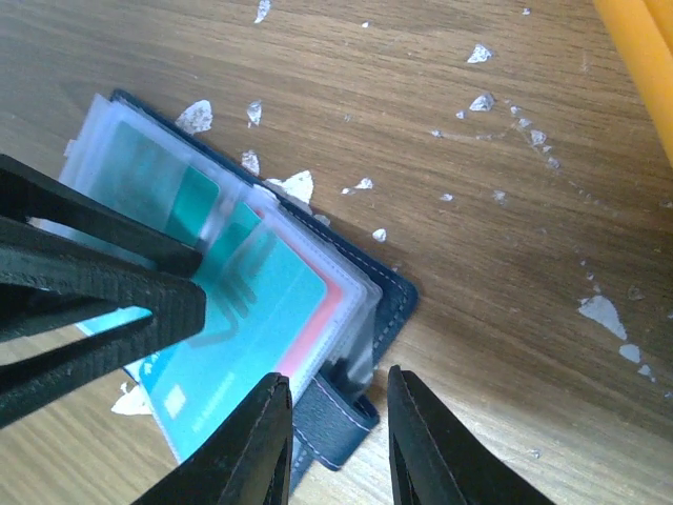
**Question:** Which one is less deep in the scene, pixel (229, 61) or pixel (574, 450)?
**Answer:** The nearer to the camera, of pixel (229, 61) and pixel (574, 450), is pixel (574, 450).

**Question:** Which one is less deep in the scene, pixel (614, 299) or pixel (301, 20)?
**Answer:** The nearer to the camera, of pixel (614, 299) and pixel (301, 20), is pixel (614, 299).

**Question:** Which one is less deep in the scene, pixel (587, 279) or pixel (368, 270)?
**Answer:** The nearer to the camera, of pixel (587, 279) and pixel (368, 270), is pixel (587, 279).

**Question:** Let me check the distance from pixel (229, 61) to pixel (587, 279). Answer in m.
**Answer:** A straight line from pixel (229, 61) to pixel (587, 279) would be 0.148m long.

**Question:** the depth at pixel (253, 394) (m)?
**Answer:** Relative to the camera, pixel (253, 394) sits at a depth of 0.081m.

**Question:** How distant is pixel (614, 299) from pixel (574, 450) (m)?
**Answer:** From pixel (574, 450) to pixel (614, 299) it is 0.044m.

